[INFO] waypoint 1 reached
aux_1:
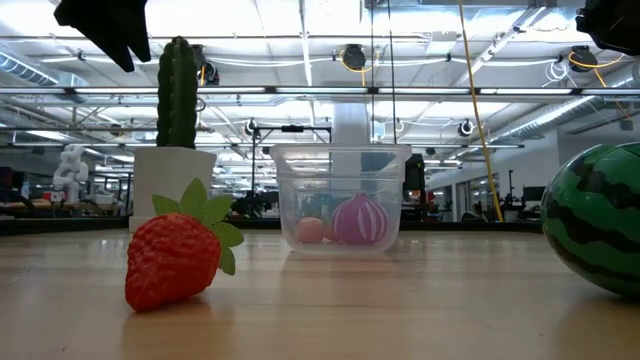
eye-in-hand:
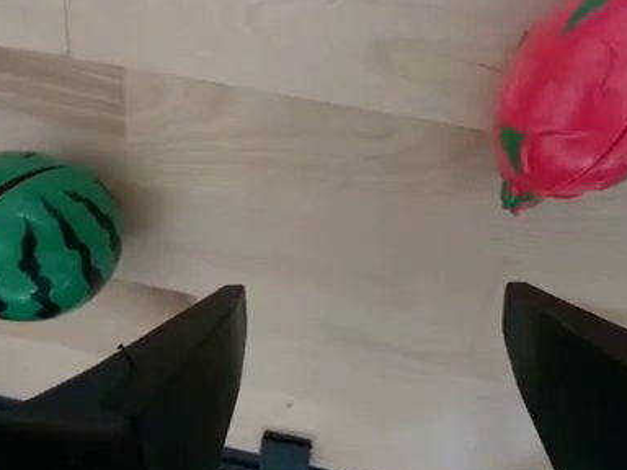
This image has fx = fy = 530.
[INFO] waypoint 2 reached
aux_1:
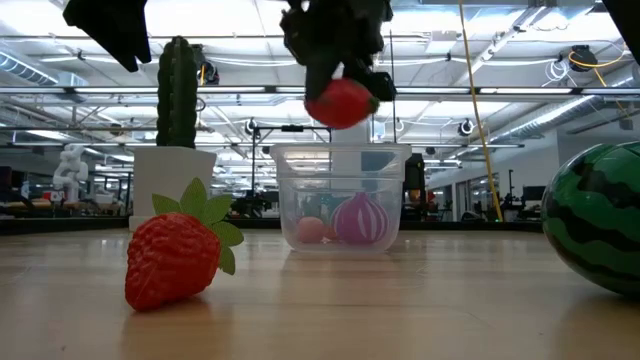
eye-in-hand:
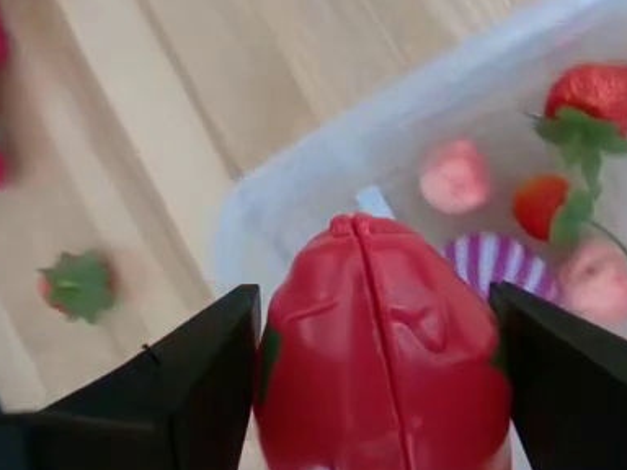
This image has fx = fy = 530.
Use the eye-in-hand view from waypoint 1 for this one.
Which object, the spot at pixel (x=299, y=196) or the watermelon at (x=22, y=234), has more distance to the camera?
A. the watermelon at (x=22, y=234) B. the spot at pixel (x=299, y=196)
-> B. the spot at pixel (x=299, y=196)
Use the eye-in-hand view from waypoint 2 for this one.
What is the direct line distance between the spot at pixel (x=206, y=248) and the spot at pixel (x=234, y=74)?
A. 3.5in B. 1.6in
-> A. 3.5in
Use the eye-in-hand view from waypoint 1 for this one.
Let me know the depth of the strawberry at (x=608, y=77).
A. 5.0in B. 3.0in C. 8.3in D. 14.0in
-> A. 5.0in
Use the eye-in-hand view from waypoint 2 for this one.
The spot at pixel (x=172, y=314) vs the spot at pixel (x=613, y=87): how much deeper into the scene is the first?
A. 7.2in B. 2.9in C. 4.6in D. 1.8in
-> C. 4.6in
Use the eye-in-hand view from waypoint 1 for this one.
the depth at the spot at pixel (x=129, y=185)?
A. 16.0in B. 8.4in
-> B. 8.4in
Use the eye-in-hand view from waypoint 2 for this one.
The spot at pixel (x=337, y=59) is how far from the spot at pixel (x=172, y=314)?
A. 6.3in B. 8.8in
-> A. 6.3in
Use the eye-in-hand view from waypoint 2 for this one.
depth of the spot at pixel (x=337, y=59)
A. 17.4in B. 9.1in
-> B. 9.1in
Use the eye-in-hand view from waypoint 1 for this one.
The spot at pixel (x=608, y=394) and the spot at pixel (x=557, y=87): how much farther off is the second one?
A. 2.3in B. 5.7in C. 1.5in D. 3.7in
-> A. 2.3in
